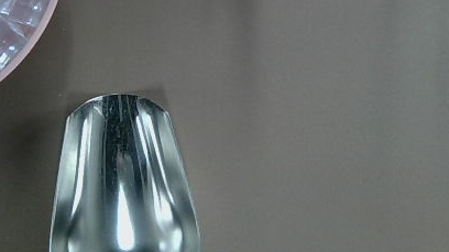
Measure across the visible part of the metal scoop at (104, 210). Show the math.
Actual size ≈ 9.3 cm
Opposite edges: (53, 210), (194, 210)
Size in the image = 194 - 53 = 141 px
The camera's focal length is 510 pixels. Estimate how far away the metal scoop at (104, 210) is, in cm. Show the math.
Depth = focal length * actual size / size in the image = 510 * 9.3 / 141 = 33.6 cm
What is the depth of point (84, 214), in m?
0.335
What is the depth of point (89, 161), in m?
0.341
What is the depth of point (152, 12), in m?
0.370
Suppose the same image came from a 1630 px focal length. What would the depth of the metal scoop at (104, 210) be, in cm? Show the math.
Depth = focal length * actual size / size in the image = 1630 * 9.3 / 141 = 107.5 cm
